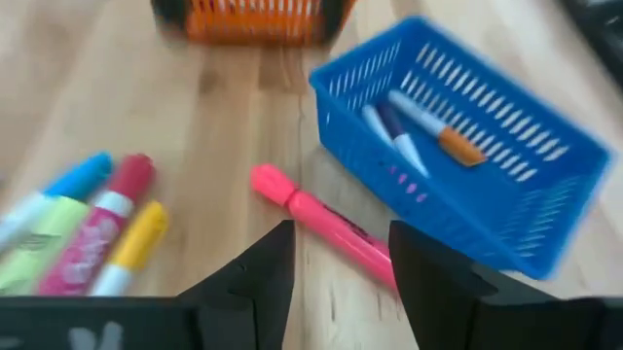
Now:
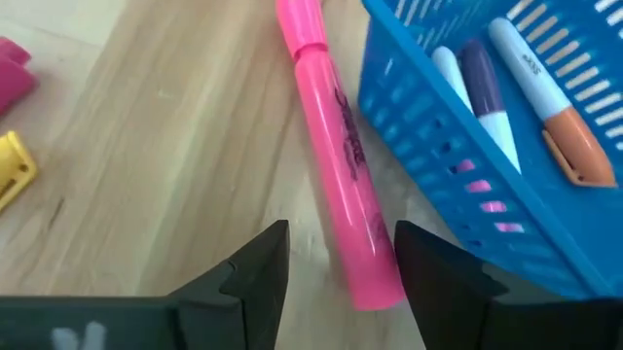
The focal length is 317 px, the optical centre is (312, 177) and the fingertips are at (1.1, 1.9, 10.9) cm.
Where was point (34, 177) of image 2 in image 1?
[169, 226]
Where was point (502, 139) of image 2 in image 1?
[407, 149]
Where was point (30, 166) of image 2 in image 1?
[165, 220]
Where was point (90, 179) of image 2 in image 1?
[195, 224]
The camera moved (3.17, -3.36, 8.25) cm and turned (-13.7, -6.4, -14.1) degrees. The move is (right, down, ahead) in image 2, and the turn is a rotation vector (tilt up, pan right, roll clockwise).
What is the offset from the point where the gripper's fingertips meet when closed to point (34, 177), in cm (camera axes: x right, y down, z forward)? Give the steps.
Same point in image 1: (169, 226)
Lens distortion: small
Corrected for the turn = (169, 226) rotated by (13.7, 6.4, 14.1) degrees = (211, 119)
Parallax in x = 211 - 34 = 177 px
Pixels from centre = 211 - 312 = -101 px
Depth = (focal length × move right - pixels from centre × move ahead) / parallax = (317 × 3.17 - (-101) × 8.25) / 177 = (1004.89 - (-833.25)) / 177 = 1838.14 / 177 = 10.4 cm
Right of the camera ≈ -9.3 cm
Down from the camera ≈ 0.0 cm
From the fingertips = (right, down, depth) - fingertips = (-9.3, 0.0, 10.4) - (1.1, 1.9, 10.9) = (-10.4, -1.9, -0.5) cm
Between the fingers? no
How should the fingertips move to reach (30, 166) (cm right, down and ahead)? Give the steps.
Same point in image 1: (165, 220)
Lens distortion: small
Corrected for the turn = (165, 220) rotated by (13.7, 6.4, 14.1) degrees = (208, 113)
Parallax in x = 208 - 30 = 178 px
Pixels from centre = 208 - 312 = -104 px
Depth = (focal length × move right - pixels from centre × move ahead) / parallax = (317 × 3.17 - (-104) × 8.25) / 178 = (1004.89 - (-858)) / 178 = 1862.89 / 178 = 10.5 cm
Right of the camera ≈ -9.5 cm
Down from the camera ≈ -0.3 cm
From the fingertips = (right, down, depth) - fingertips = (-9.5, -0.3, 10.5) - (1.1, 1.9, 10.9) = (-10.6, -2.2, -0.4) cm
Between the fingers? no
